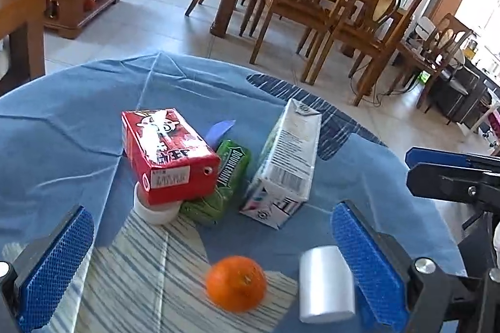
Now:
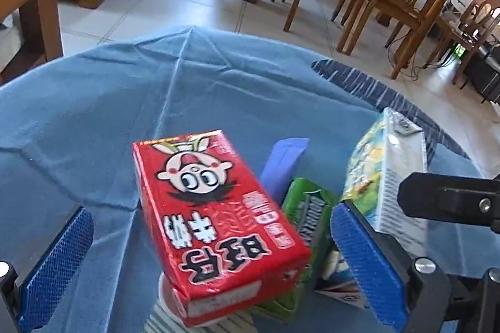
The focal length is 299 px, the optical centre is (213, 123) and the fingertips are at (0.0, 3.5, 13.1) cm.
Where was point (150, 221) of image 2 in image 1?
[130, 151]
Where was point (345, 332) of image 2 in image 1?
[262, 244]
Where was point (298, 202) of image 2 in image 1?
[224, 152]
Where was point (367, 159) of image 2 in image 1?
[276, 131]
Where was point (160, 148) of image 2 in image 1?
[139, 114]
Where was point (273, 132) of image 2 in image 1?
[213, 118]
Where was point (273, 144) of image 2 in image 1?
[214, 123]
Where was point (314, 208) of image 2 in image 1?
[234, 156]
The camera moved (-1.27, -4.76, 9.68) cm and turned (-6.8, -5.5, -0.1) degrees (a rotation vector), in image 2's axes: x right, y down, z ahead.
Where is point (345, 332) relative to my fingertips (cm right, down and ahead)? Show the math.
Same point in image 1: (262, 244)
Lens distortion: too large to triangulate
Depth ≈ 12.3 cm
Right of the camera ≈ 7.3 cm
Down from the camera ≈ 11.6 cm
From the fingertips = (right, down, depth) - fingertips = (7.3, 11.6, 12.3) - (0.0, 3.5, 13.1) = (7.3, 8.1, -0.8) cm
Between the fingers? no
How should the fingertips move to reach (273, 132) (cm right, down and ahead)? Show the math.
Same point in image 1: (213, 118)
Lens distortion: small
Corrected for the turn = (213, 118) rotated by (6.8, 5.5, 0.1) degrees = (242, 82)
Parallax in y = 82 - 132 = -50 px
Pixels from centre = 82 - 123 = -41 px
Depth = (focal length * move down - pixels from centre * move ahead) / parallax = (299 * (-4.76) - (-41) * 9.68) / (-50) = (-1423.24 - (-396.88)) / (-50) = -1026.36 / (-50) = 20.5 cm
Right of the camera = (x - centre x) * depth / focal length = (273 - 213) * 20.5 / 299 = 4.1 cm
Down from the camera = (y - centre y) * depth / focal length = (132 - 123) * 20.5 / 299 = 0.6 cm
From the fingertips = (right, down, depth) - fingertips = (4.1, 0.6, 20.5) - (0.0, 3.5, 13.1) = (4.1, -2.9, 7.4) cm
Between the fingers? no
